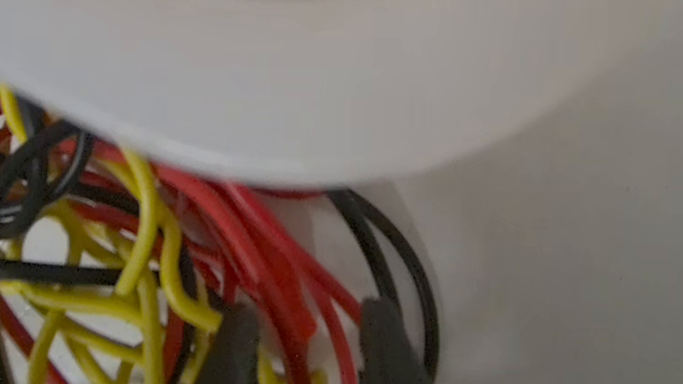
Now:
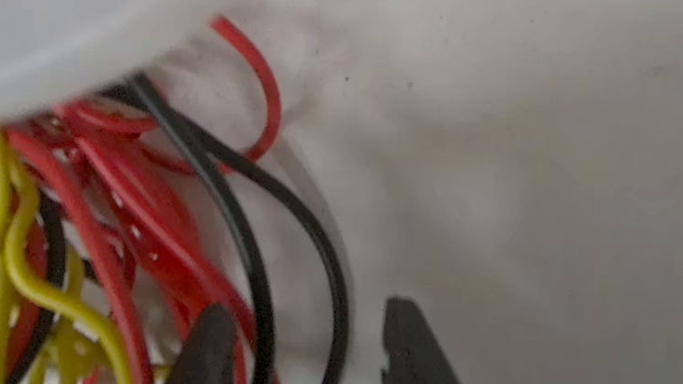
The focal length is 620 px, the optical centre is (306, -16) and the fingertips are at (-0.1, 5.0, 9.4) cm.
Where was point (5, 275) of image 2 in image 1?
[157, 297]
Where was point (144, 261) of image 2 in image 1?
[238, 280]
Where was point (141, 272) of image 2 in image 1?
[239, 291]
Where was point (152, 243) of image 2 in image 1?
[237, 263]
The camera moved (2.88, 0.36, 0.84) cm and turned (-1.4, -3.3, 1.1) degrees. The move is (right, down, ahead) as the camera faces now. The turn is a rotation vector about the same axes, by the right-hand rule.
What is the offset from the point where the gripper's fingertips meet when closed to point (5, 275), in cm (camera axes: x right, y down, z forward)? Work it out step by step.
Match in image 1: (157, 297)
Lens distortion: small
Without the rotation = (157, 297) rotated by (1.4, 3.3, -1.1) degrees = (202, 277)
Disparity in x = 202 - 5 = 197 px
Pixels from centre = 202 - 306 = -104 px
Depth = (focal length · move right - pixels from centre · move ahead) / disparity = (620 · 2.88 - (-104) · 0.84) / 197 = (1785.6 - (-87.36)) / 197 = 1872.96 / 197 = 9.5 cm
Right of the camera ≈ -4.7 cm
Down from the camera ≈ 4.2 cm
From the fingertips = (right, down, depth) - fingertips = (-4.7, 4.2, 9.5) - (-0.1, 5.0, 9.4) = (-4.6, -0.8, 0.1) cm
Is that point where the fingertips would close? maybe
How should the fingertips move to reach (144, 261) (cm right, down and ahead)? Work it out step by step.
Match in image 1: (238, 280)
Lens distortion: small
Without the rotation = (238, 280) rotated by (1.4, 3.3, -1.1) degrees = (280, 261)
Disparity in x = 280 - 144 = 136 px
Pixels from centre = 280 - 306 = -26 px
Depth = (focal length · move right - pixels from centre · move ahead) / disparity = (620 · 2.88 - (-26) · 0.84) / 136 = (1785.6 - (-21.84)) / 136 = 1807.44 / 136 = 13.3 cm
Right of the camera ≈ -3.5 cm
Down from the camera ≈ 5.6 cm
From the fingertips = (right, down, depth) - fingertips = (-3.5, 5.6, 13.3) - (-0.1, 5.0, 9.4) = (-3.4, 0.6, 3.9) cm
Is that point where the fingertips would close? no
